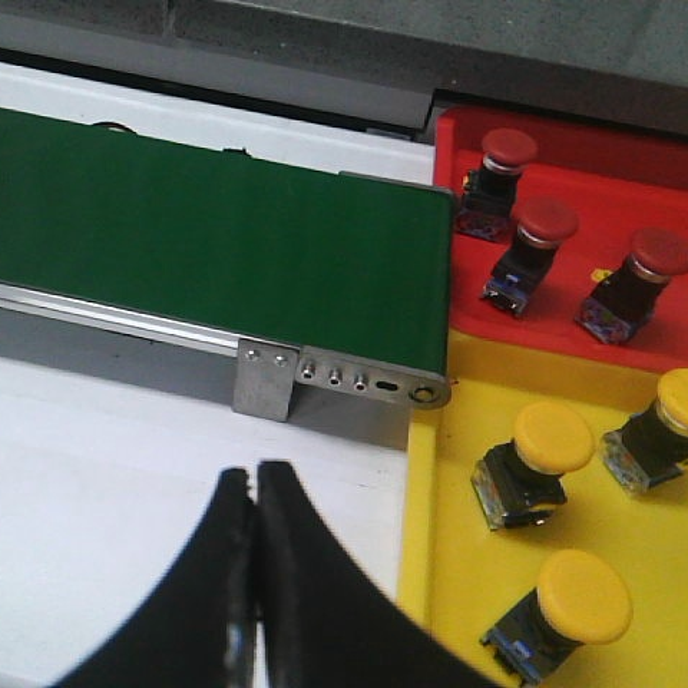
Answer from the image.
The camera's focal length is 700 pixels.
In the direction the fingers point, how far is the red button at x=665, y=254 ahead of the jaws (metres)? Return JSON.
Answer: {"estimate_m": 0.312}
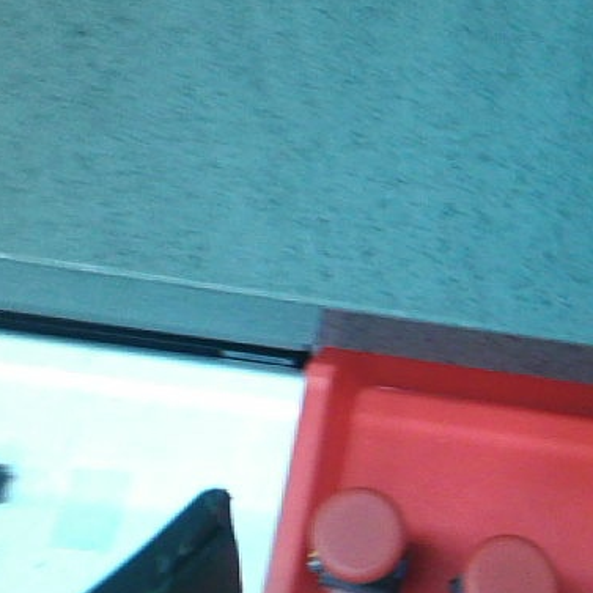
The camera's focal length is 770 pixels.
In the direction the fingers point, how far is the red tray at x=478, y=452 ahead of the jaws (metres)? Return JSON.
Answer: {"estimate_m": 0.261}
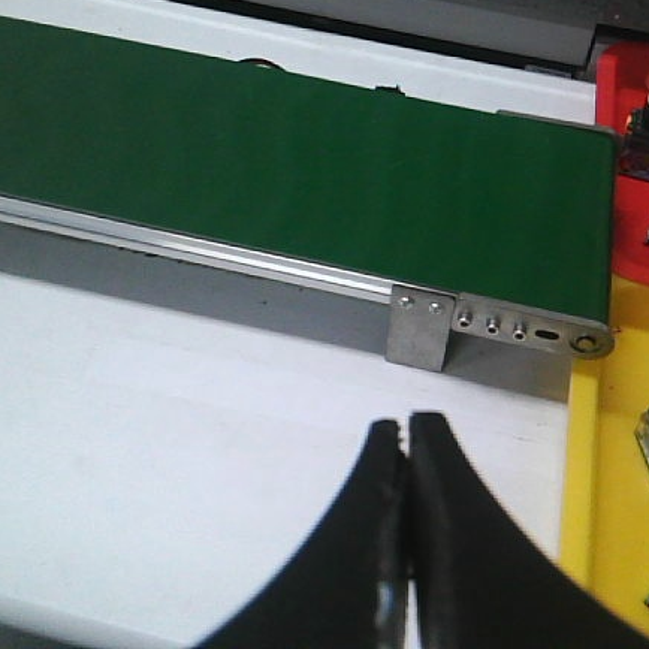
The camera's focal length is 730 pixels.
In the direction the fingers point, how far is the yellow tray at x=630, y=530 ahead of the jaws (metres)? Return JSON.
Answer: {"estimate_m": 0.202}
